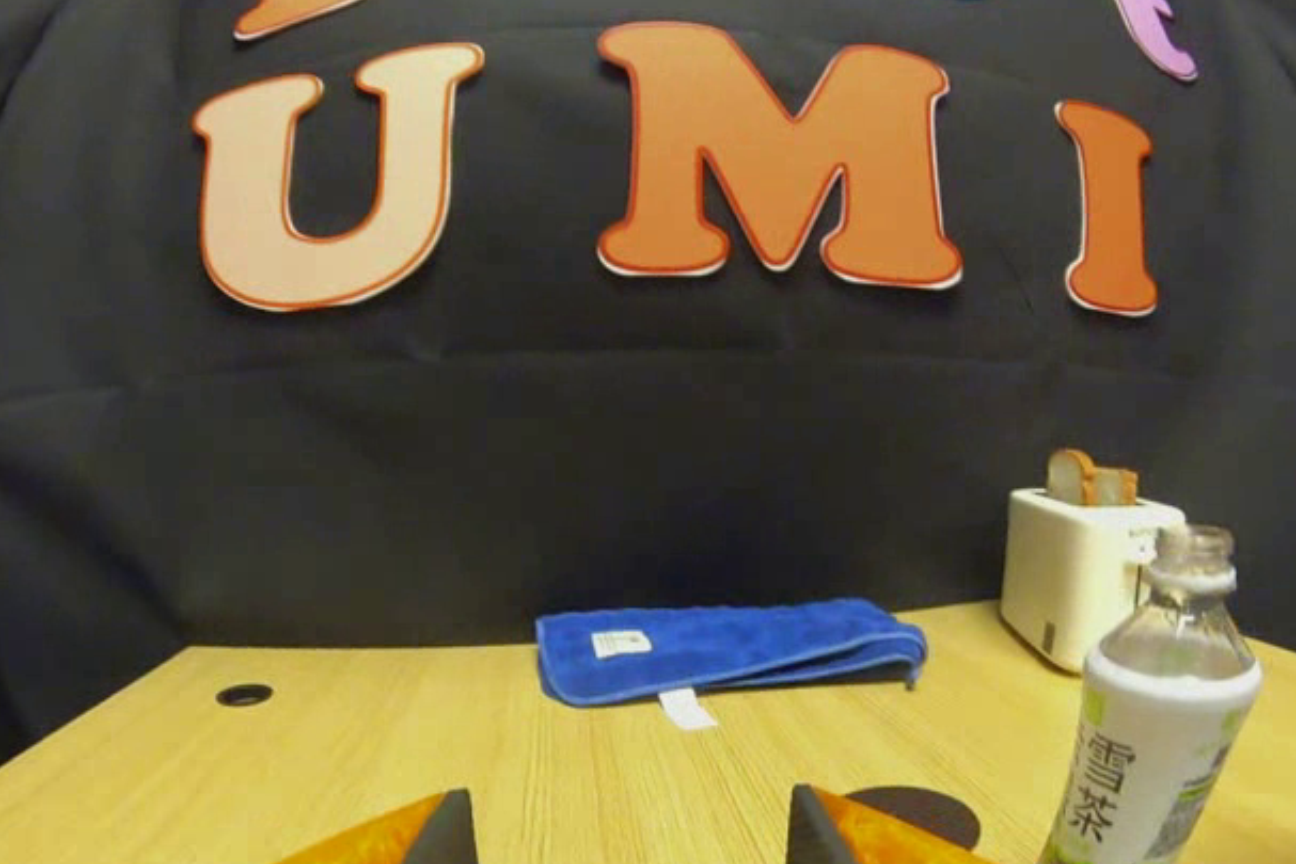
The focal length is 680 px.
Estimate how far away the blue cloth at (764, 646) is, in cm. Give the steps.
Actual size ~ 33.9 cm
Opposite edges: (541, 661), (922, 637)
Apparent size = sqrt((922 - 541)**2 + (661 - 637)**2) = 382 px
Distance from the camera = focal length * actual size / apparent size = 680 * 33.9 / 382 = 60.3 cm
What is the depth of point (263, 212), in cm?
54.8
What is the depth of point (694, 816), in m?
0.38
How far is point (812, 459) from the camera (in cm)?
64.0
